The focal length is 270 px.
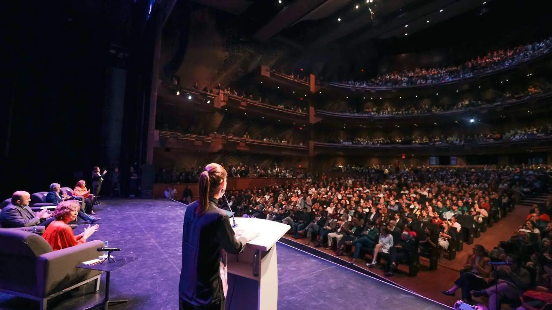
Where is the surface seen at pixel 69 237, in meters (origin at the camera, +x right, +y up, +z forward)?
(-2.12, -0.85, 2.76)

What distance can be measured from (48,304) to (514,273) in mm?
6537

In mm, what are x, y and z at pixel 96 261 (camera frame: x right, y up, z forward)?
(-1653, -987, 2480)

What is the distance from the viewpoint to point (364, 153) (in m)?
22.8

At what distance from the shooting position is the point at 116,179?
10.4m

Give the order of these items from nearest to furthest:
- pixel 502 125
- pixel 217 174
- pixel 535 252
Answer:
pixel 217 174 → pixel 535 252 → pixel 502 125

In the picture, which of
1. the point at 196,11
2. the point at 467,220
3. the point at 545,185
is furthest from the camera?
the point at 196,11

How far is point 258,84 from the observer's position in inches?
758

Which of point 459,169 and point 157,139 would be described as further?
point 459,169

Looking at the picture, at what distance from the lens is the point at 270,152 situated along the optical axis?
1869 centimetres

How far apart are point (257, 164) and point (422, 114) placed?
1286cm

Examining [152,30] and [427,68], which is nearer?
[152,30]

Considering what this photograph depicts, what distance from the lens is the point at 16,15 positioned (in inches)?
316

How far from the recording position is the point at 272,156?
20.6 m

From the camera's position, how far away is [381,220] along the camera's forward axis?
7098 mm

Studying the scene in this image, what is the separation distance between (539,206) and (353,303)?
1092 centimetres

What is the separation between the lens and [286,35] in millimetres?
20859

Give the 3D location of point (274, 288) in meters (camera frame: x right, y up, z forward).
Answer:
(-0.01, -0.99, 1.99)

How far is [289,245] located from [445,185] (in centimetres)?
1179

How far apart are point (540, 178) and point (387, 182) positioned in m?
6.79

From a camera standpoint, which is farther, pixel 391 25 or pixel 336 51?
pixel 336 51

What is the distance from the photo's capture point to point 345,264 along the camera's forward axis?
6.43m

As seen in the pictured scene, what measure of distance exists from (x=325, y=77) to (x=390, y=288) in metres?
22.3
